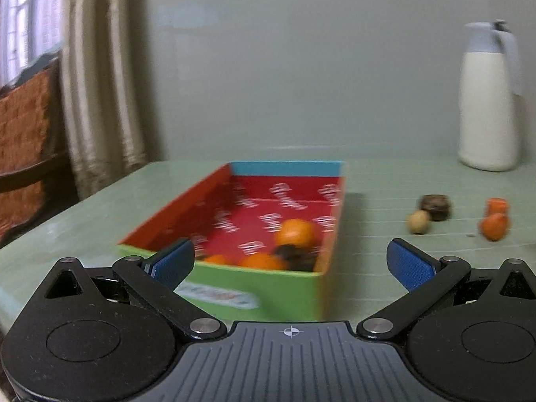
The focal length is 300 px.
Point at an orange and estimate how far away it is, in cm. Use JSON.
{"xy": [297, 232], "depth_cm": 27.1}
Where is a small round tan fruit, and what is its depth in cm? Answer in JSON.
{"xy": [417, 221], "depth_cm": 29.5}
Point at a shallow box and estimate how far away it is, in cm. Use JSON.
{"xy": [231, 213], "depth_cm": 39.1}
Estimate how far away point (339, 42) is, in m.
0.57
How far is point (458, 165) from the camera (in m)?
0.49
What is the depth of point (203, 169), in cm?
60.7
